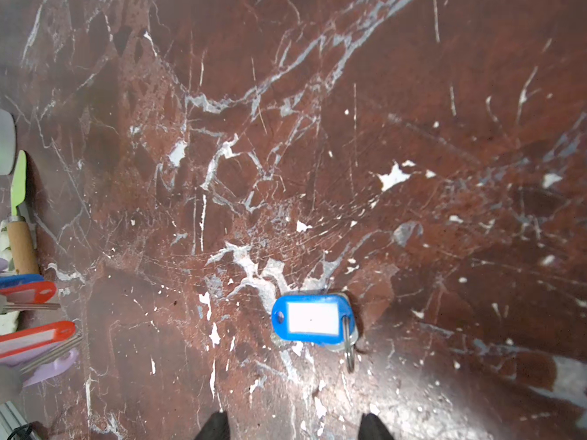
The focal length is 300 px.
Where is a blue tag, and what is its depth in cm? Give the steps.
Pixel: (311, 318)
Edge pixels: (313, 295), (313, 342)
Size in pixels = 342 − 295 = 47 px
Physical size ≈ 2.2 cm
Distance from the camera = focal length × physical size / size in pixels = 300 × 2.2 / 47 = 14.0 cm
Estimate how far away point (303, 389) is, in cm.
15.8
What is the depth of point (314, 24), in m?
0.148
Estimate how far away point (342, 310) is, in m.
0.139
